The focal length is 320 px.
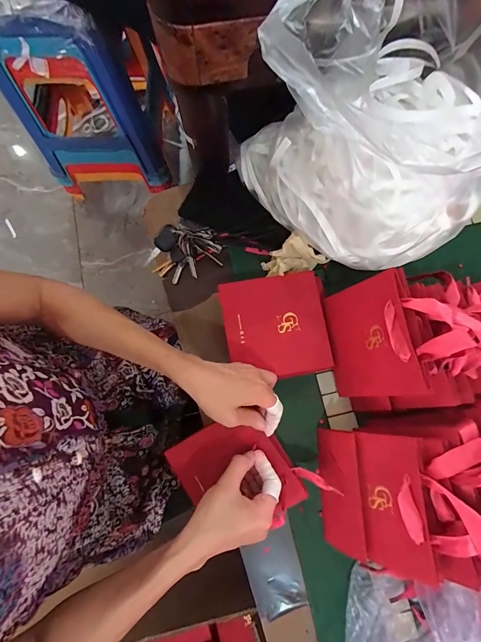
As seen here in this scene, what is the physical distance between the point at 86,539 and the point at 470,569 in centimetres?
40.7

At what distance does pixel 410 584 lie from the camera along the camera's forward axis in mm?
390

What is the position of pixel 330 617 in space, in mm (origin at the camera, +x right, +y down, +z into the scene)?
(113, 370, 395)

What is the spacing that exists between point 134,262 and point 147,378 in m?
0.568

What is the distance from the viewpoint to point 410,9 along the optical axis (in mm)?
331

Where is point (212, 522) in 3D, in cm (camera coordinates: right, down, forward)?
(-2.9, 21.2, 33.3)

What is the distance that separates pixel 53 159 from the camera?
0.895 meters

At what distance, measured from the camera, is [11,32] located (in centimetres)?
61.2

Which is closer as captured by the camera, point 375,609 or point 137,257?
point 375,609

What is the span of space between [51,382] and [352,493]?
36.6cm

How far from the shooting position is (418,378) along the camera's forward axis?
1.105ft

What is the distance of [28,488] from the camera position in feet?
0.872

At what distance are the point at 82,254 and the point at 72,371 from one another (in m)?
0.805

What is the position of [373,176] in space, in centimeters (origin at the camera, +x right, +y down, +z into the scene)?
(13.5, -14.7, 32.2)

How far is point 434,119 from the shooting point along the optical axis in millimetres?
294

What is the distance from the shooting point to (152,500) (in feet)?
1.647

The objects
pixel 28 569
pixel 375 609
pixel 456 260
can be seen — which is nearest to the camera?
pixel 28 569

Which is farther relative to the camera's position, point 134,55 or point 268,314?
point 134,55

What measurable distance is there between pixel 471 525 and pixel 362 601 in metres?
0.196

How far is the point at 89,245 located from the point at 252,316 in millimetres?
854

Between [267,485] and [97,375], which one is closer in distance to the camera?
[267,485]

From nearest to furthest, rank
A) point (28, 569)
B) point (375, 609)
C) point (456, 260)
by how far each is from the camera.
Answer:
point (28, 569) < point (375, 609) < point (456, 260)

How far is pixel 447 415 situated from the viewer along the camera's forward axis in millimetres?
366
